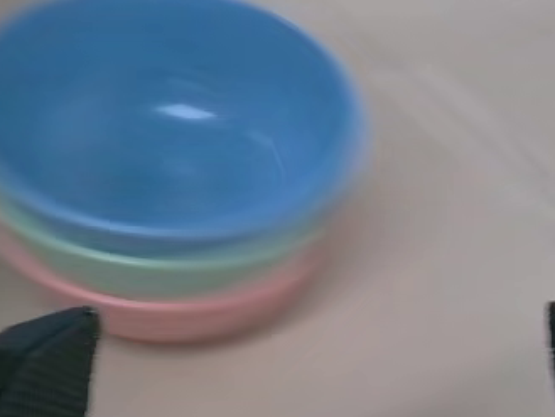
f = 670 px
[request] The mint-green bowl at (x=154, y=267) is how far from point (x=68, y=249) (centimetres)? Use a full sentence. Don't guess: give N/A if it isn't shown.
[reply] Measured point to point, point (x=68, y=249) and the mint-green bowl at (x=154, y=267) are 2.8 cm apart.
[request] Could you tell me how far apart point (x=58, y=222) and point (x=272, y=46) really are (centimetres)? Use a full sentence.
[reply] Point (x=58, y=222) and point (x=272, y=46) are 13.3 cm apart.
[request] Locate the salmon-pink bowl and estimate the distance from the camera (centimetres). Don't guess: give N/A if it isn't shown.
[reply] (x=174, y=304), 22.2 cm
